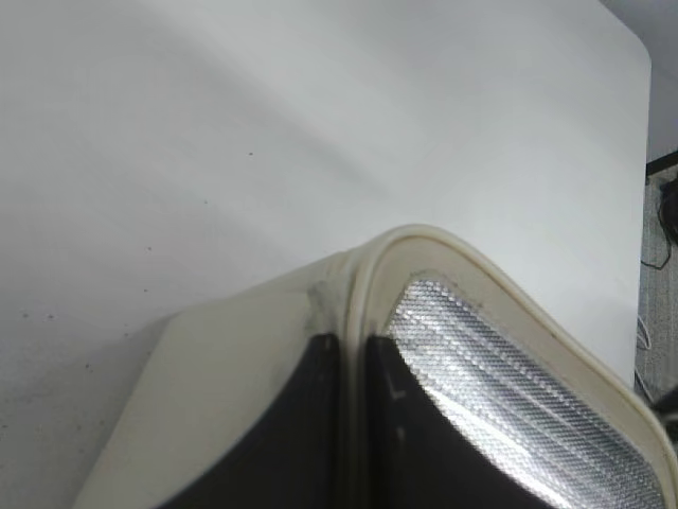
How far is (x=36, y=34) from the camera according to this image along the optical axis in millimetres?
247

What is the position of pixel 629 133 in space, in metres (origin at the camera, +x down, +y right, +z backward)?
(-0.095, 0.266, -0.481)

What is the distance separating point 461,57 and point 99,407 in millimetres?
331

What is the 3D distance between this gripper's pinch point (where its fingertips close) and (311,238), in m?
0.170

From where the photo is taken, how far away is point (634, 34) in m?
0.542

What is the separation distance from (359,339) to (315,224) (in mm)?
181

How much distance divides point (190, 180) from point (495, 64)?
270 mm

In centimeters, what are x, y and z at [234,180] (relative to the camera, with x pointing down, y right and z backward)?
(-3.0, -5.5, -27.4)

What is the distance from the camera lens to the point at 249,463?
71 mm

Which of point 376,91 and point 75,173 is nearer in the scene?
point 75,173

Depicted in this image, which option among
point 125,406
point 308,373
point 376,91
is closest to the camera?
point 308,373

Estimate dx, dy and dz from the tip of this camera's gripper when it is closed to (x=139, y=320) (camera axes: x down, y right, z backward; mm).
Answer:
(5, -91, -112)

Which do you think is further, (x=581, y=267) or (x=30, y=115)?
(x=581, y=267)

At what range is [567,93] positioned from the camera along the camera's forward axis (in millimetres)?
449

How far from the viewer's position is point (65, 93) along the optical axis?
0.806 feet

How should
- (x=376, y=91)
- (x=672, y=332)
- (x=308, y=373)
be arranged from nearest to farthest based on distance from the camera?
(x=308, y=373) → (x=376, y=91) → (x=672, y=332)

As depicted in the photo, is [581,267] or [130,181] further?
[581,267]

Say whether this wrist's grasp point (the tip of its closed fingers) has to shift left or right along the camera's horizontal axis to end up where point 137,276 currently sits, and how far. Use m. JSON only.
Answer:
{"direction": "left", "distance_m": 0.094}

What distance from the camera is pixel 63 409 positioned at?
210 mm

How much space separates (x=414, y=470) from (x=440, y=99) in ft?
1.090

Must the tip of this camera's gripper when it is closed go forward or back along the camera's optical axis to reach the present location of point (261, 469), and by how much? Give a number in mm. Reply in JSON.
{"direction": "back", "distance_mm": 51}

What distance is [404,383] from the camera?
95 millimetres

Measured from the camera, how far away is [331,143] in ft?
1.024

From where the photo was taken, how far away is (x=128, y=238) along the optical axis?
240 millimetres

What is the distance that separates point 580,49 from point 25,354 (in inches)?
19.30

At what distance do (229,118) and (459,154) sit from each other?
164 millimetres

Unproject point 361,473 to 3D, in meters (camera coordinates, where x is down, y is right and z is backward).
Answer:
(0.045, 0.004, -0.099)
